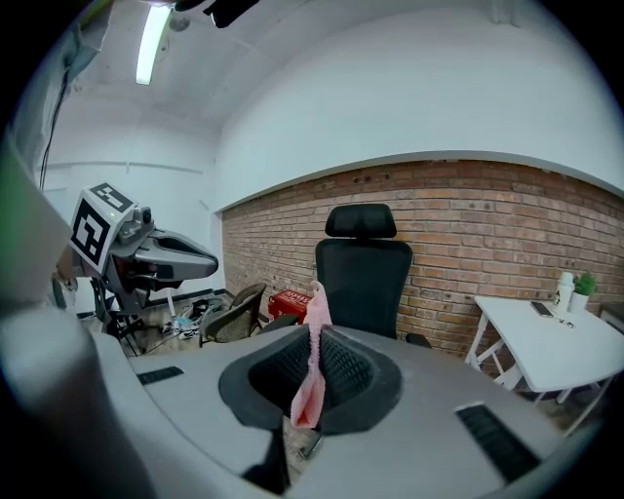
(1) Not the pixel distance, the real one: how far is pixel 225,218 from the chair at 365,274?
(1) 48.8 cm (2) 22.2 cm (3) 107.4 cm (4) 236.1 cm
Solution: 4
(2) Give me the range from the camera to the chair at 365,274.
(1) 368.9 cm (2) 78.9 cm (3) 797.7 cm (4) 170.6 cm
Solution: 2
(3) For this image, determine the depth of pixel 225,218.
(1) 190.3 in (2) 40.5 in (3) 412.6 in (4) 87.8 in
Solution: 4
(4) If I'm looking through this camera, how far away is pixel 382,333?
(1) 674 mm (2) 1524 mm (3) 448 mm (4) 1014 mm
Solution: 1
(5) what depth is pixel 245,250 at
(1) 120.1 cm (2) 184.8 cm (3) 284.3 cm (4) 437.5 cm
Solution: 2
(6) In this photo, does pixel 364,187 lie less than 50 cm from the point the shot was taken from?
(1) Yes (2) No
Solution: 2
